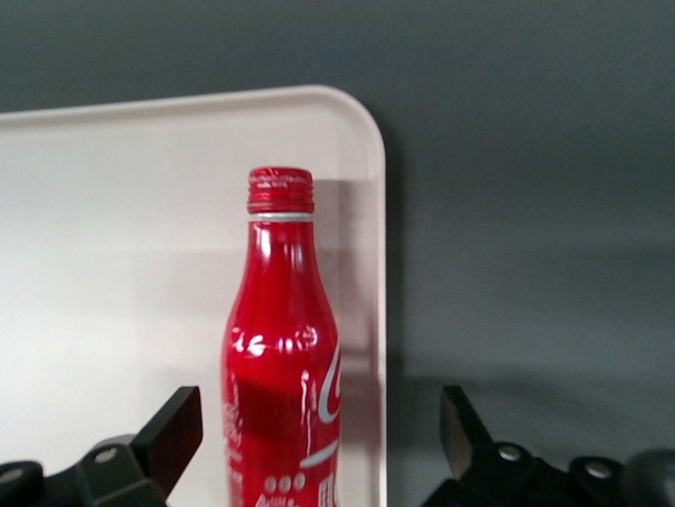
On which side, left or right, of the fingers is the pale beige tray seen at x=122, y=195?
left
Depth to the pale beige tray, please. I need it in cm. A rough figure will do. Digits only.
23
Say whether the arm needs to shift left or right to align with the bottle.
left
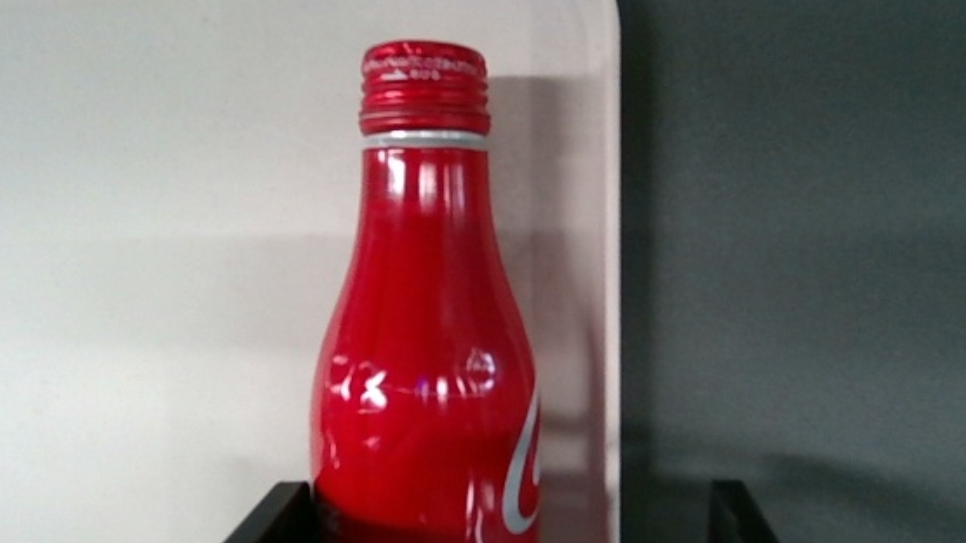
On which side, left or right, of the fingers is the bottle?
left
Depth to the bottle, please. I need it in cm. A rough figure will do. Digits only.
13
